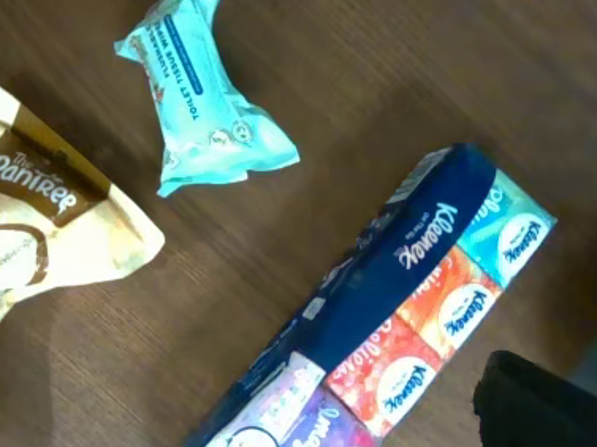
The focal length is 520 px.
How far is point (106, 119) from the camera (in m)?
0.32
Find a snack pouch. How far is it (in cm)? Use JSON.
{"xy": [45, 230], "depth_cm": 27.1}
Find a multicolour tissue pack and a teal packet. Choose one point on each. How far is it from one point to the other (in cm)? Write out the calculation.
Multicolour tissue pack: at (333, 384), depth ≈ 26.6 cm
Teal packet: at (224, 138), depth ≈ 28.4 cm
Difference across the image ≈ 14.1 cm
Depth difference = 28.4 - 26.6 = 1.8 cm
Total distance = √(difference across the image² + depth difference²) = √(14.1² + 1.8²) = 14.2 cm
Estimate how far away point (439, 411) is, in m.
0.34
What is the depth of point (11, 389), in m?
0.30
